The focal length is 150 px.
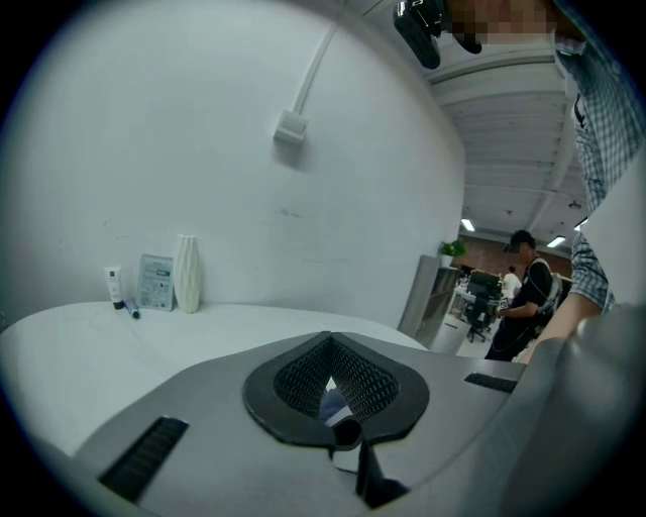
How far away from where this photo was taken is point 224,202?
14.69 inches

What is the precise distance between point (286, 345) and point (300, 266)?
46.5cm

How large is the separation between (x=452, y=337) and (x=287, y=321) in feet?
4.638

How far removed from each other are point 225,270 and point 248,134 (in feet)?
1.367

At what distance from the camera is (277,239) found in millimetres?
478

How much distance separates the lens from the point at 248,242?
17.10 inches

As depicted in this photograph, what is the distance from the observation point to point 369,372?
0.064 meters

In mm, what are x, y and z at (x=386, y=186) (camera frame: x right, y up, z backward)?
(285, 345, -672)

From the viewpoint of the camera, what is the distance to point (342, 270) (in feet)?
2.120

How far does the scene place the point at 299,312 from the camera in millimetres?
503

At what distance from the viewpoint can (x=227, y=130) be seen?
317 millimetres

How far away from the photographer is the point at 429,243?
1052mm

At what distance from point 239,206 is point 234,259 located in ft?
0.518

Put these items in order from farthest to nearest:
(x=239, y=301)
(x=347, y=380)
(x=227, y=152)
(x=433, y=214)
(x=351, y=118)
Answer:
(x=433, y=214), (x=351, y=118), (x=239, y=301), (x=227, y=152), (x=347, y=380)

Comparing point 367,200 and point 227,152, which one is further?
point 367,200

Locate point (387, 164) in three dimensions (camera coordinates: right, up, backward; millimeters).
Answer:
(291, 454, -645)

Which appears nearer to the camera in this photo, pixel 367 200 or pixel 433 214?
pixel 367 200

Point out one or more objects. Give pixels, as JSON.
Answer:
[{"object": "person", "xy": [524, 293]}]
